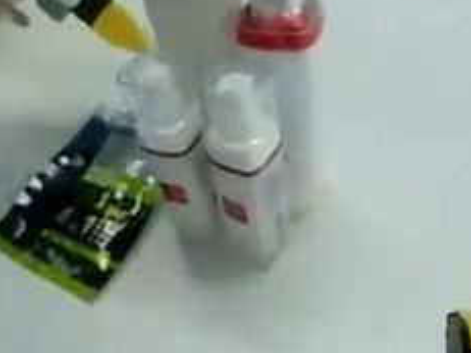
Width-wise, the small white bottle seen at (241,139) comes in at 1.3 in.
The depth at the small white bottle seen at (241,139) is 7.1 in.
